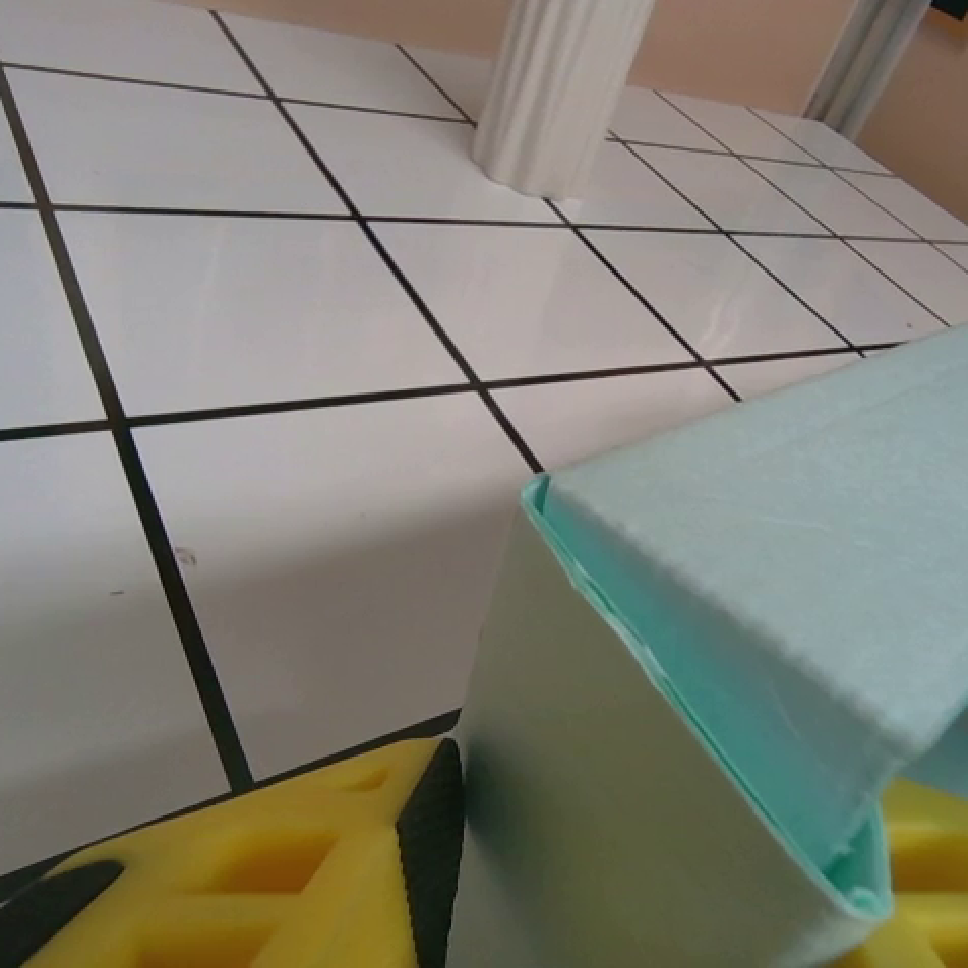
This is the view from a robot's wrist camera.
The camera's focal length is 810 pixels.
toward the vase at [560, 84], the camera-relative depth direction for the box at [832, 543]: farther
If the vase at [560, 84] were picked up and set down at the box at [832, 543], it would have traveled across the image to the right.
